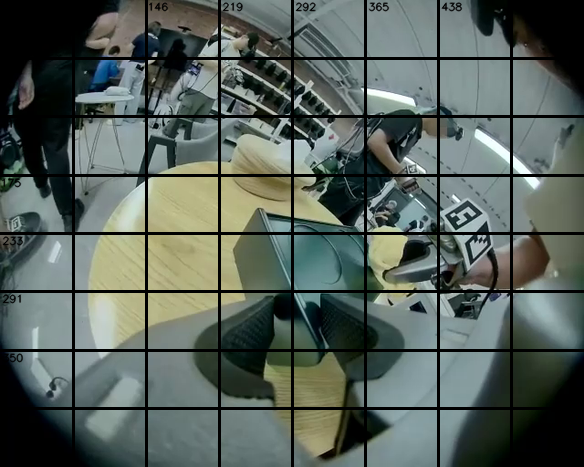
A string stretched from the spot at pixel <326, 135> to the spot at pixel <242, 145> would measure 381.6 centimeters.
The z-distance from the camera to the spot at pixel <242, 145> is 23.3 centimeters.
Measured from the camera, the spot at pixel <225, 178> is 27.4 centimeters away.
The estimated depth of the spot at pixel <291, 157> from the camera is 29.4 centimeters.
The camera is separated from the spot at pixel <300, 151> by 29.3 centimeters.
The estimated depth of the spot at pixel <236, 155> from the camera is 24.7 centimeters.
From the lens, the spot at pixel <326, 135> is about 314.5 centimeters away.
